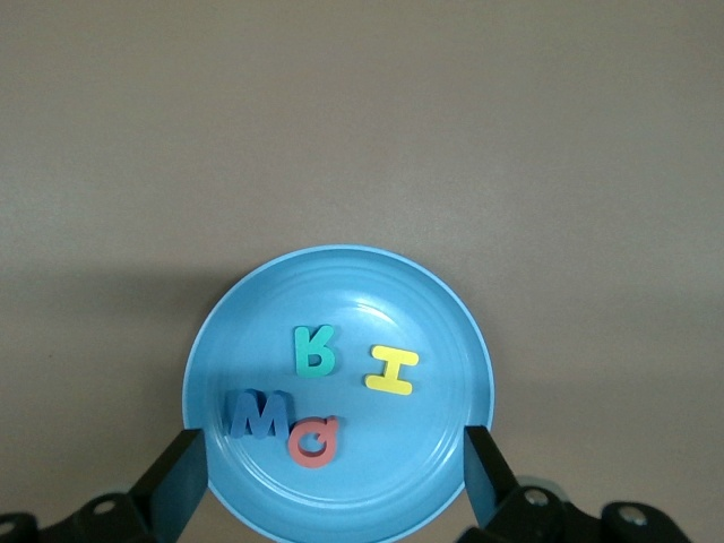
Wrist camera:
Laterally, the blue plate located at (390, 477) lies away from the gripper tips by 3.0 cm right.
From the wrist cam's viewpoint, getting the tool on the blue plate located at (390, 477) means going down.
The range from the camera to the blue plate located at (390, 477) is 29.7 cm.
